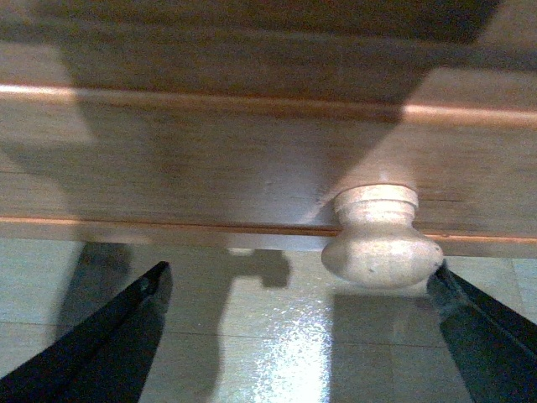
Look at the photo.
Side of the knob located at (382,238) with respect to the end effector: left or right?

right

